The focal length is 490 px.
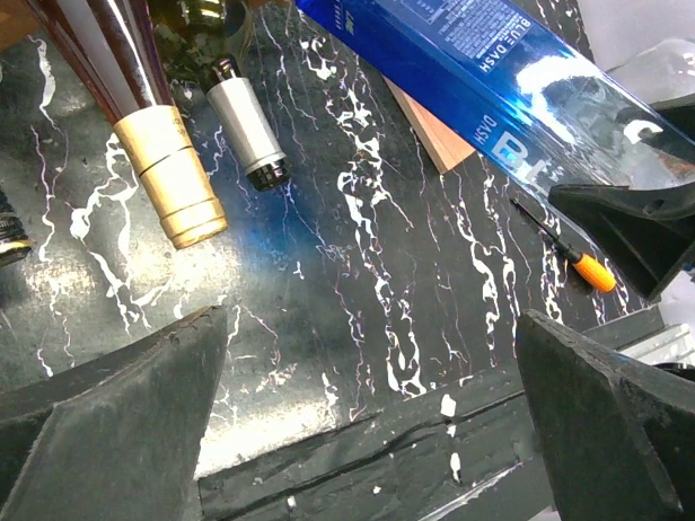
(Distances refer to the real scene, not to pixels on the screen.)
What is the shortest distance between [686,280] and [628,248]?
2.006ft

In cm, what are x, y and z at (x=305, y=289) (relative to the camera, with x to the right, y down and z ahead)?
(-3.4, 2.4, 40.9)

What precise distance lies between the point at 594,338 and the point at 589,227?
412mm

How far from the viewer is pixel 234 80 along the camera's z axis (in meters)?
0.307

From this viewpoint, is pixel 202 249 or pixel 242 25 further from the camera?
pixel 202 249

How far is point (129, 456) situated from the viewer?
0.095 m

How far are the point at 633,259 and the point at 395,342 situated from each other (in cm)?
24.0

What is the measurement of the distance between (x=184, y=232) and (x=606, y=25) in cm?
82.3

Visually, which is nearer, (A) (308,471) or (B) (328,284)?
(A) (308,471)

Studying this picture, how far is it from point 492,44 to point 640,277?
14.7 centimetres

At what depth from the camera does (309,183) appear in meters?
0.432

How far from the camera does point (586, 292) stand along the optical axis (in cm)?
61.8

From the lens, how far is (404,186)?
489mm

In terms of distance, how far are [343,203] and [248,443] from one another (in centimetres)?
21.6

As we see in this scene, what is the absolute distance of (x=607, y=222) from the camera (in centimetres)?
24.4

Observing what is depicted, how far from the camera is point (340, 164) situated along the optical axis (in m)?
0.454

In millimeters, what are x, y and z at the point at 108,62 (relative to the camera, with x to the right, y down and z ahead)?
(-103, -86, 217)

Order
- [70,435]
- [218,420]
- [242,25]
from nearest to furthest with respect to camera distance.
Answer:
1. [70,435]
2. [242,25]
3. [218,420]

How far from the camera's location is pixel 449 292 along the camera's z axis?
493mm

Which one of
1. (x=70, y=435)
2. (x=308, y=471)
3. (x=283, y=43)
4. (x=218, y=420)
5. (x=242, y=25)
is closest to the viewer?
(x=70, y=435)

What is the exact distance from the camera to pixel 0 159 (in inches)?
12.47

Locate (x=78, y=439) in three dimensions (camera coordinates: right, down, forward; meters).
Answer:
(-0.043, 0.029, 0.080)

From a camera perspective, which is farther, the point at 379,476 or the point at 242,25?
the point at 379,476
